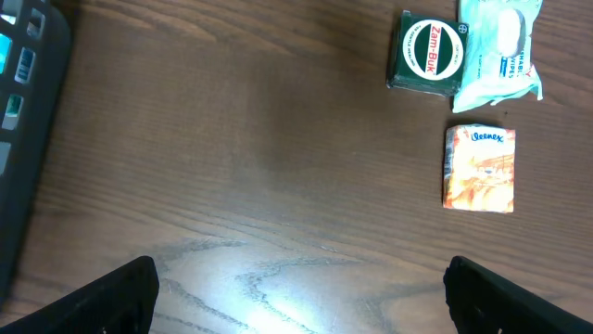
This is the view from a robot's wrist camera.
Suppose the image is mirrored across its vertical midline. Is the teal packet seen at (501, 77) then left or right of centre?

left

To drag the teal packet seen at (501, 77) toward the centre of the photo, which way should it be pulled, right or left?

left

